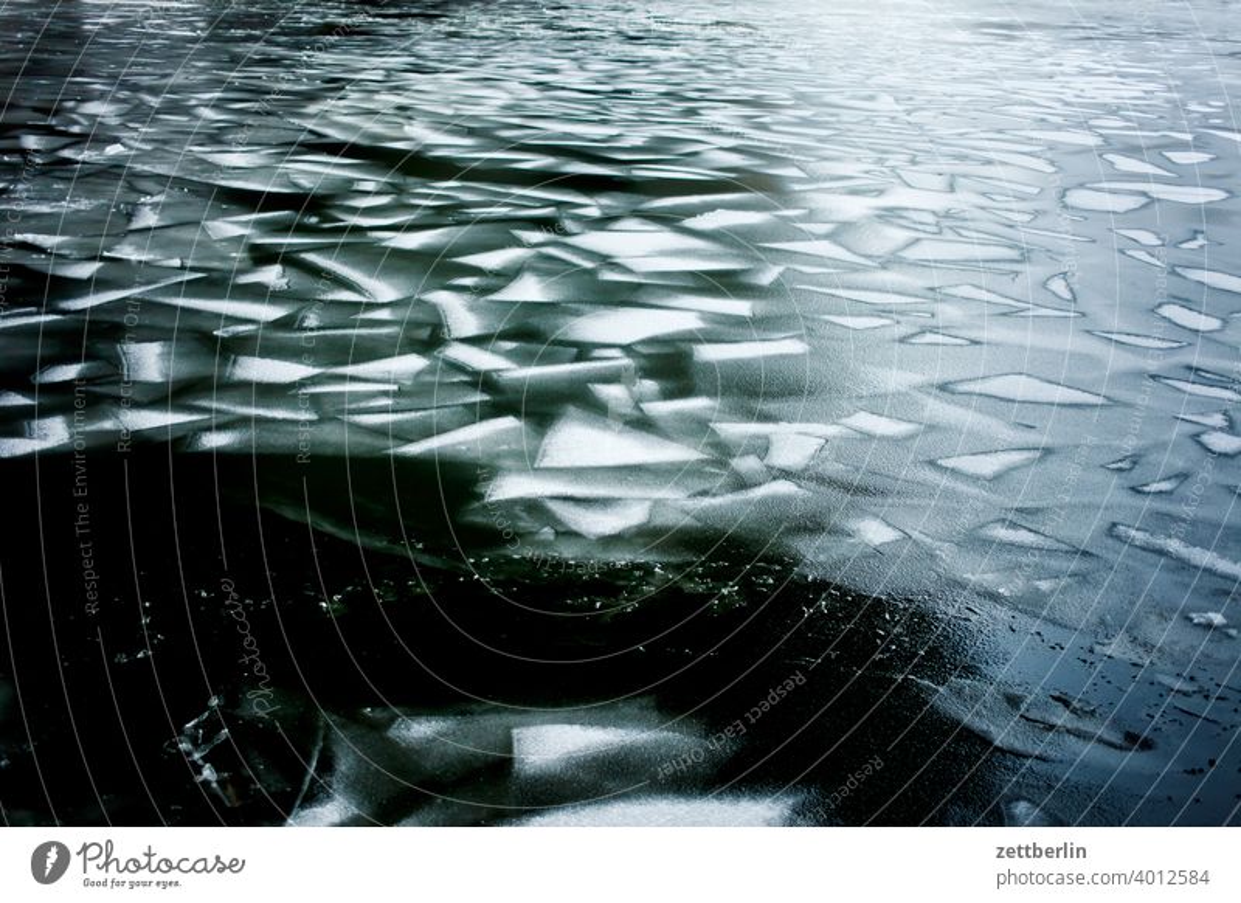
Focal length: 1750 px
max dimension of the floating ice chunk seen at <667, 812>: 0.6 metres
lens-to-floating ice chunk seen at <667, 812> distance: 4.0 metres
